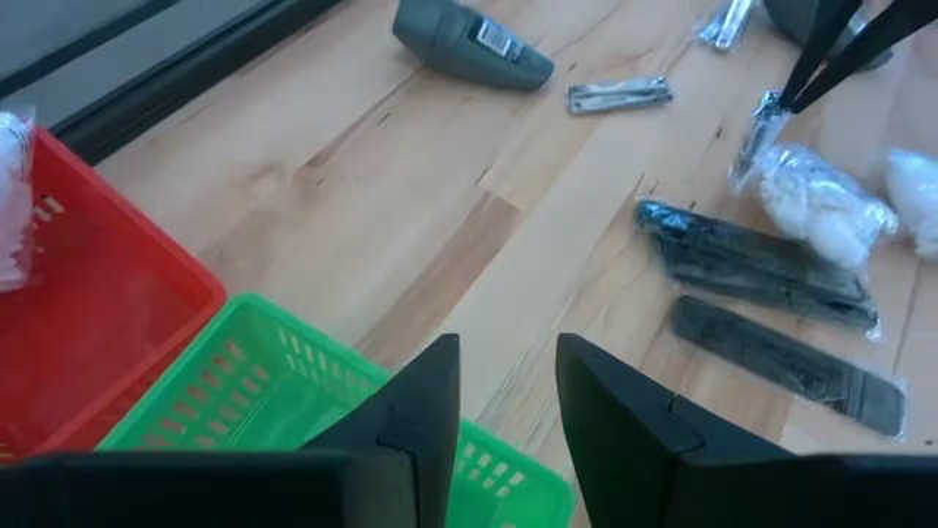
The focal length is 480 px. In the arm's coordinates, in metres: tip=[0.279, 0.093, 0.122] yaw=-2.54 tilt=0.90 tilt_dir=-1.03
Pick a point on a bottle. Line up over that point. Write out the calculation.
Bottle: pixel (469, 35)
Where the gripper would land: (486, 427)
Offset right in the picture: about -0.006 m
Offset up in the picture: about 0.255 m
Picture right, in the arm's axes = (cos(yaw), sin(yaw)) = (cos(-2.54), sin(-2.54)) = (-0.824, -0.566)
Picture up, in the arm's axes = (-sin(yaw), cos(yaw)) = (0.566, -0.824)
Move = offset right * picture right + offset up * picture up = -0.006 * (-0.824, -0.566) + 0.255 * (0.566, -0.824) = (0.149, -0.207) m
Goal = tip + move = (0.279, 0.093) + (0.149, -0.207) = (0.428, -0.114) m
Length of the move = sqrt(0.149^2 + (-0.207)^2) = 0.255 m
Lined up already (within 0.02 m)? 0.255 >= 0.02, so no
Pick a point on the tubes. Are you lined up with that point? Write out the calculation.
Tubes: pixel (755, 264)
Where the gripper would land: (486, 427)
Offset right in the picture: about 0.166 m
Offset up in the picture: about 0.106 m
Picture right, in the arm's axes = (cos(yaw), sin(yaw)) = (cos(-2.54), sin(-2.54)) = (-0.824, -0.566)
Picture up, in the arm's axes = (-sin(yaw), cos(yaw)) = (0.566, -0.824)
Move = offset right * picture right + offset up * picture up = 0.166 * (-0.824, -0.566) + 0.106 * (0.566, -0.824) = (-0.077, -0.181) m
Goal = tip + move = (0.279, 0.093) + (-0.077, -0.181) = (0.202, -0.088) m
Length of the move = sqrt((-0.077)^2 + (-0.181)^2) = 0.197 m
Lined up (within 0.02 m)? 0.197 >= 0.02, so no
